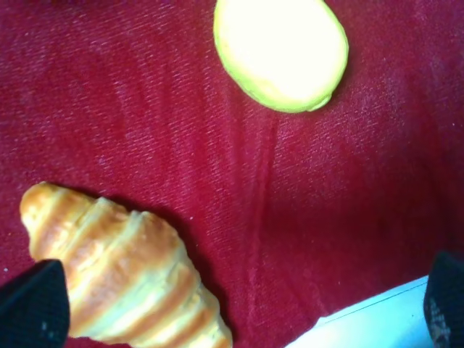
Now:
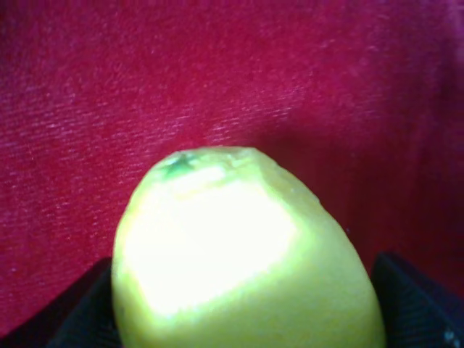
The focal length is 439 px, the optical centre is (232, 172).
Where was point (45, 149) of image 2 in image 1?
[166, 29]
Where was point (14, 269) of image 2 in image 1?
[154, 123]
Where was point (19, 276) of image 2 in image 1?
[158, 129]
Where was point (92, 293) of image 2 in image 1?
on the gripper
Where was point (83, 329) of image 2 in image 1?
on the gripper
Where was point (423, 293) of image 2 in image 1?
on the gripper
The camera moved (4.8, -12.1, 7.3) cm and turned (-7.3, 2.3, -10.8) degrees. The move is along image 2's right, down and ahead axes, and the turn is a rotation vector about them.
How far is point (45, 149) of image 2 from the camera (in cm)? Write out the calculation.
In image 1: (166, 29)
Lens distortion: small
Corrected for the turn = (166, 29) rotated by (7.3, -2.3, 10.8) degrees = (179, -49)
Disparity in y = -49 - 149 = -198 px
Pixels from centre = -49 - 172 = -221 px
Depth = (focal length * move down - pixels from centre * move ahead) / disparity = (439 * (-12.1) - (-221) * 7.3) / (-198) = (-5311.9 - (-1613.3)) / (-198) = -3698.6 / (-198) = 18.7 cm
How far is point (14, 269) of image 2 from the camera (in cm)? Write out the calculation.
In image 1: (154, 123)
Lens distortion: small
Corrected for the turn = (154, 123) rotated by (7.3, -2.3, 10.8) degrees = (150, 49)
Disparity in y = 49 - 269 = -220 px
Pixels from centre = 49 - 172 = -123 px
Depth = (focal length * move down - pixels from centre * move ahead) / disparity = (439 * (-12.1) - (-123) * 7.3) / (-220) = (-5311.9 - (-897.9)) / (-220) = -4414 / (-220) = 20.1 cm
